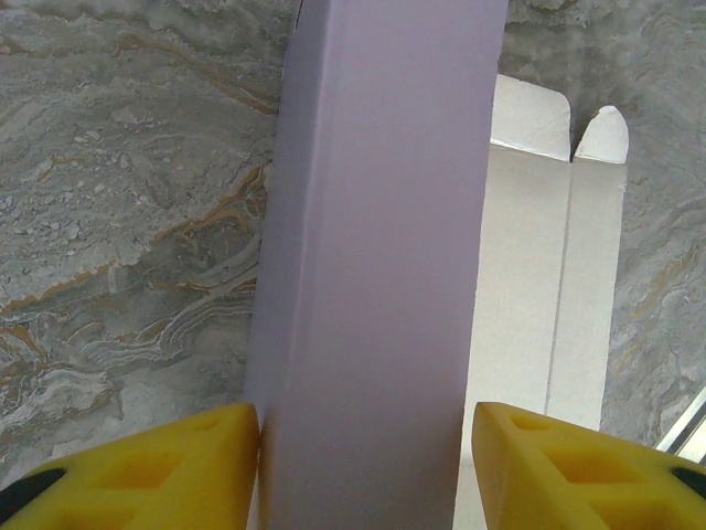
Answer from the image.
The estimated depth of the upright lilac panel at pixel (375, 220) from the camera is 0.079 m.
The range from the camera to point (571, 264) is 0.270 m.
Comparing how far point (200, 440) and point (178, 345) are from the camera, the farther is point (178, 345).
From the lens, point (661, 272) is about 0.294 m away.
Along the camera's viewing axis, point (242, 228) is 0.213 m out.
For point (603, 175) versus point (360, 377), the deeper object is point (603, 175).
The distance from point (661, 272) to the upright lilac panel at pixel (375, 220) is 0.297 m.
